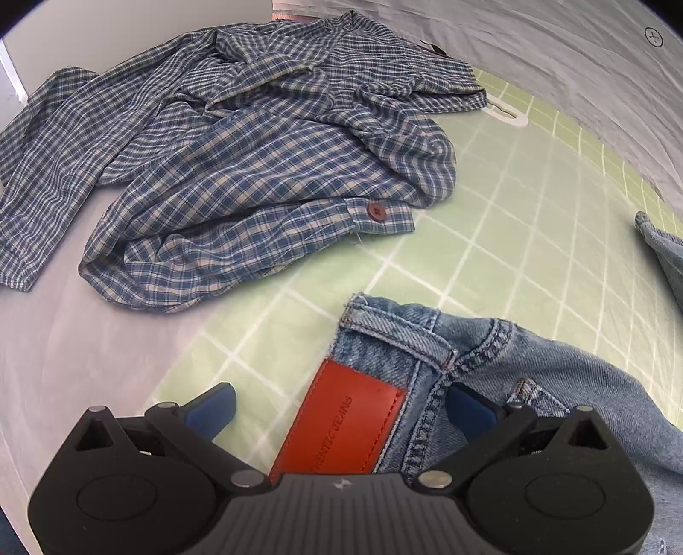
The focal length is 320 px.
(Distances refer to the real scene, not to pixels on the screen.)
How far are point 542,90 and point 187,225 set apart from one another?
0.463m

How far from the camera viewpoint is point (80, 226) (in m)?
0.191

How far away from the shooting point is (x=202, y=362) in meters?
0.157

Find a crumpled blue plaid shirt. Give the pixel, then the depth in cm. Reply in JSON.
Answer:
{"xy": [239, 162], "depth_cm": 17.3}

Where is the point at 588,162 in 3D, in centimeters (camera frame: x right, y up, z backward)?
(28.8, 17.6, -25.5)

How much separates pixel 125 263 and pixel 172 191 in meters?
0.052

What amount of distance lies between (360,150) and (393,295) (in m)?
0.102

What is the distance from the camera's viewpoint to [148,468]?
0.184 feet

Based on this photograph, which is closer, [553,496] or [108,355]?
[553,496]

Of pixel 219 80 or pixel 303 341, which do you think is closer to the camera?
pixel 303 341

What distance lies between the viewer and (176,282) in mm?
164

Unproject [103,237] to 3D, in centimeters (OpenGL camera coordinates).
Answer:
(-14.4, 4.6, -15.1)

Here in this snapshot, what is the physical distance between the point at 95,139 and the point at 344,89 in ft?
0.807

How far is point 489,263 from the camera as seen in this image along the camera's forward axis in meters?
0.188

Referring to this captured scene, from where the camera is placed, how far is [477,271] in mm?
185

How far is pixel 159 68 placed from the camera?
0.241m

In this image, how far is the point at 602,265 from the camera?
0.197 m

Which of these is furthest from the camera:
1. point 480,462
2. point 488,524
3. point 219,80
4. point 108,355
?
point 219,80

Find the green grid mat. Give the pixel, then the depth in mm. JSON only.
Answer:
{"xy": [491, 222], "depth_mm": 201}
